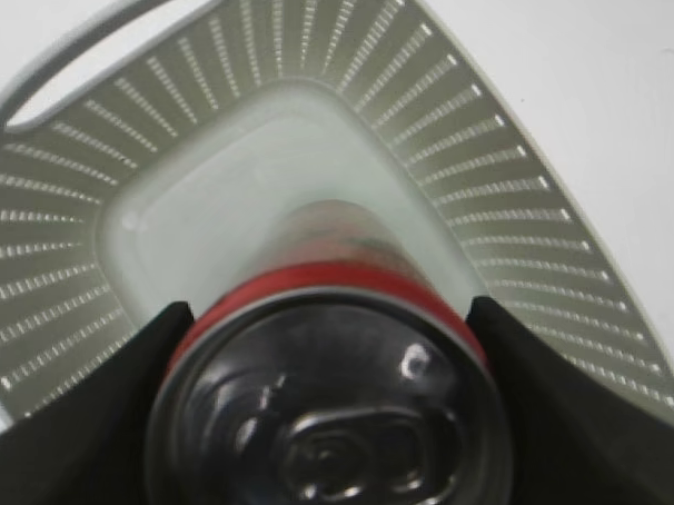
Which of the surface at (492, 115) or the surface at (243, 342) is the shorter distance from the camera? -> The surface at (243, 342).
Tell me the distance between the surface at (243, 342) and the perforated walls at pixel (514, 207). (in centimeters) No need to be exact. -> Around 13cm.
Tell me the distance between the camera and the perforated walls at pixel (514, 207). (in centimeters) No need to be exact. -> Around 19cm.
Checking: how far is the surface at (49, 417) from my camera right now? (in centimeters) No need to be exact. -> Around 8cm.
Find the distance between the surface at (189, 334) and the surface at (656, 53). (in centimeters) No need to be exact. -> Around 26cm.
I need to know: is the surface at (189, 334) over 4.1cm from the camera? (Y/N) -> Y.
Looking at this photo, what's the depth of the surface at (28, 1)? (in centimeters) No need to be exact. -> Around 21cm.
